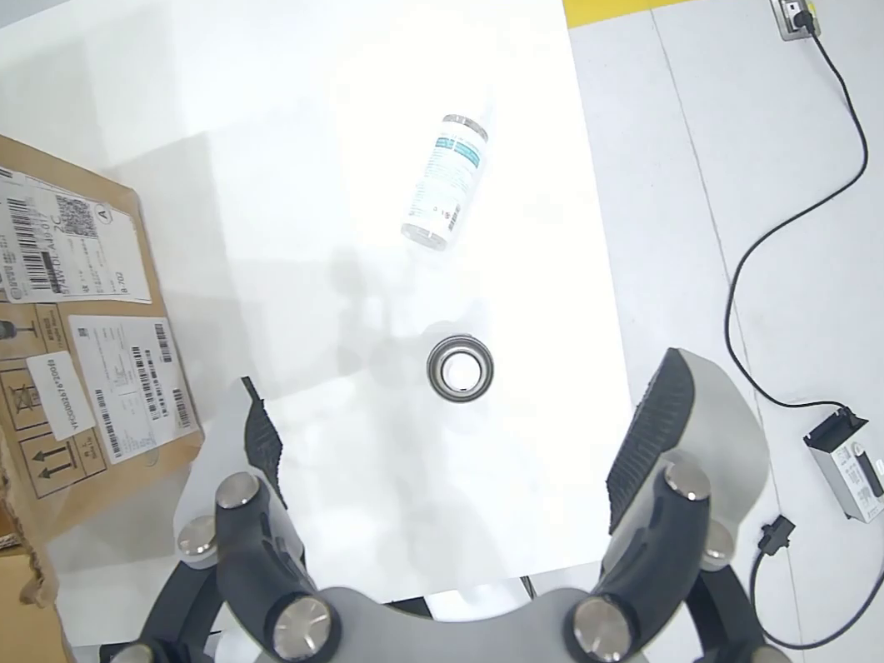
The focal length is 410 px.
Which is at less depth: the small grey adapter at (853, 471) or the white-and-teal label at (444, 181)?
The white-and-teal label.
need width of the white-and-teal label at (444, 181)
4.0 centimetres.
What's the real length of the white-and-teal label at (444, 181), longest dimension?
8.8 centimetres.
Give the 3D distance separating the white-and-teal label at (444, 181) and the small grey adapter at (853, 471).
120.8 centimetres.
